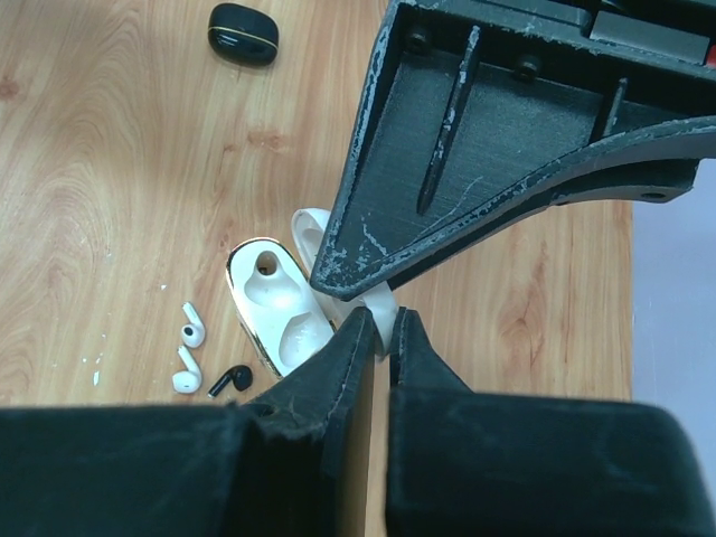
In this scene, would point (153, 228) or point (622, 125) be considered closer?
point (622, 125)

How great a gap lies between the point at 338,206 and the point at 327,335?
4.2cm

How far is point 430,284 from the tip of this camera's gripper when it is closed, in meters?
0.281

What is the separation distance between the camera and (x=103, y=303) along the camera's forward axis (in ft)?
1.086

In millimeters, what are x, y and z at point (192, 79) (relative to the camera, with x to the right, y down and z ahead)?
(-127, -146, 380)

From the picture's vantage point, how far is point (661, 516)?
28 millimetres

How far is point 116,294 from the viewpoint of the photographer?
0.335 m

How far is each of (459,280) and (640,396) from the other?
0.243m

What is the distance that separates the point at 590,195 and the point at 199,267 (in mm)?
281

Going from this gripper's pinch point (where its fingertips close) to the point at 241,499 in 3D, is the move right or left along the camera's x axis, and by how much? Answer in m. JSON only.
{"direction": "left", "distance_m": 0.016}

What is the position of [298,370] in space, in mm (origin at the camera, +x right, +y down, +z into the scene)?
(-12, 20, 97)

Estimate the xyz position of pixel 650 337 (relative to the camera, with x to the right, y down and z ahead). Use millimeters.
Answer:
(313, 73, 487)

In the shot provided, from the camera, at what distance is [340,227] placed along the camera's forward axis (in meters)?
0.134

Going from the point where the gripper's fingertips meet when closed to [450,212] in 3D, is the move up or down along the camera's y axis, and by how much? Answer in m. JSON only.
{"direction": "up", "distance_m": 0.032}

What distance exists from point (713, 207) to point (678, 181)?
1.324 ft

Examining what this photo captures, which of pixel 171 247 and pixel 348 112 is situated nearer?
pixel 171 247

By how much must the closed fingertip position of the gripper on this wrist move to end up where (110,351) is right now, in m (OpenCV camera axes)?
(-0.168, 0.037, 0.178)

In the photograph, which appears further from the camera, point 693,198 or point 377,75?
point 693,198

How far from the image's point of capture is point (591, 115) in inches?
4.66

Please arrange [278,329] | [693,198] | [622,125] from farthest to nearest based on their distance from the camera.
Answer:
[693,198] → [278,329] → [622,125]

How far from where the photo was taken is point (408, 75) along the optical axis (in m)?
0.129

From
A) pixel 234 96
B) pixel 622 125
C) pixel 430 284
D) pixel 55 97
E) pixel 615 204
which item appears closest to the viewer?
pixel 622 125

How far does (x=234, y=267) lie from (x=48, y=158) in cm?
26.1

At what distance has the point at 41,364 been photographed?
1.028ft

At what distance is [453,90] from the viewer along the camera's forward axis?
0.122 meters

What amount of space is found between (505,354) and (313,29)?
341 millimetres

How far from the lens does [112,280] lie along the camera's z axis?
336 mm
